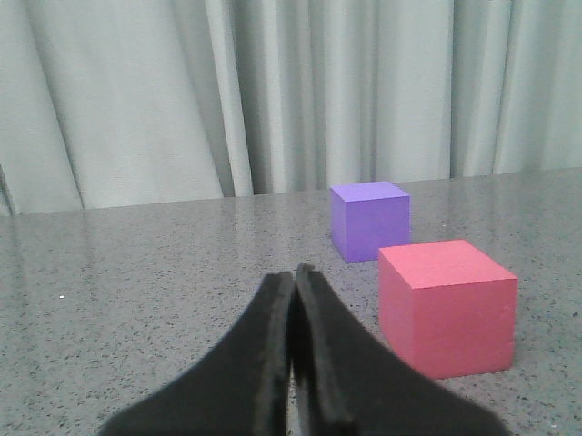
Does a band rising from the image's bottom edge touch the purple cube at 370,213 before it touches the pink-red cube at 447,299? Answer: no
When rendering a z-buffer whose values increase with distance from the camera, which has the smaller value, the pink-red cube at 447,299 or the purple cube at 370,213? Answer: the pink-red cube
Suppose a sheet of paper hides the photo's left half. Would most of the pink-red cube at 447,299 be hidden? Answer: no
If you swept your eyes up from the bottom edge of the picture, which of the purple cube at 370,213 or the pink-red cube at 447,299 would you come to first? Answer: the pink-red cube
